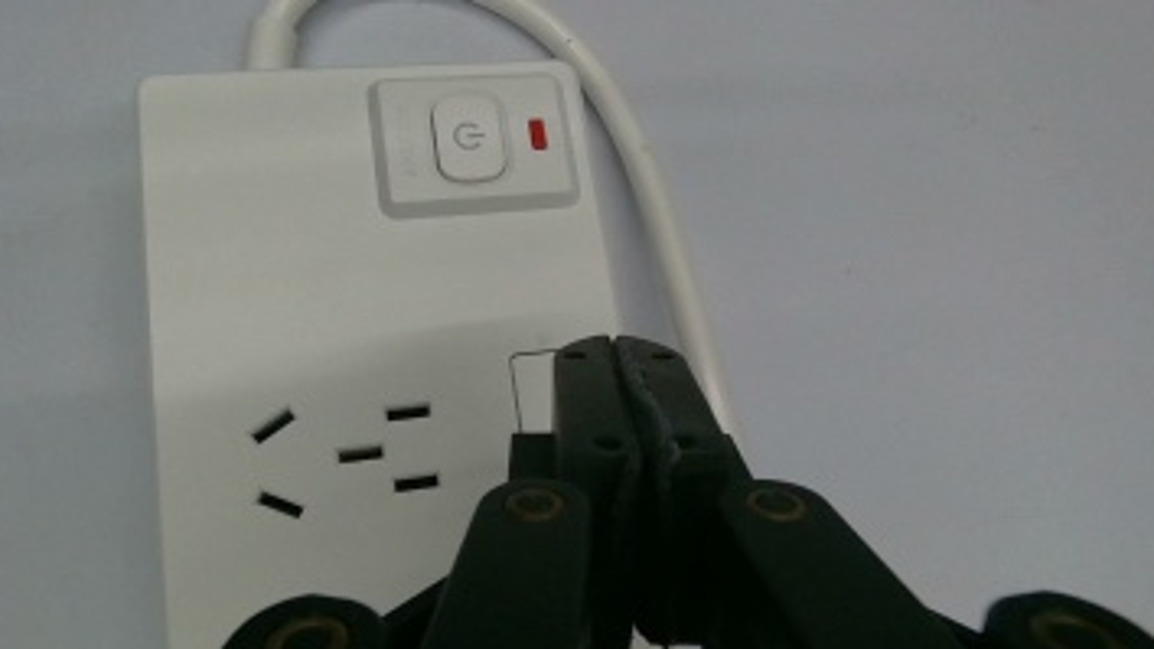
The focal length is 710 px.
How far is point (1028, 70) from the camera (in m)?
0.195
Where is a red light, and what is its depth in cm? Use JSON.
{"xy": [536, 135], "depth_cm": 13.9}
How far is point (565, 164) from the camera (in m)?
0.139
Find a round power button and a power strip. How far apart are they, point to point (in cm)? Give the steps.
Round power button: pixel (467, 138), depth: about 13.6 cm
Power strip: pixel (314, 295), depth: about 12.8 cm
Gap in the image plane: about 4.1 cm
Depth gap = 13.6 - 12.8 = 0.8 cm
Distance = sqrt(gap in the image plane^2 + depth gap^2) = sqrt(4.1^2 + 0.8^2) = 4.2 cm
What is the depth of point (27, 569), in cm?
13.4
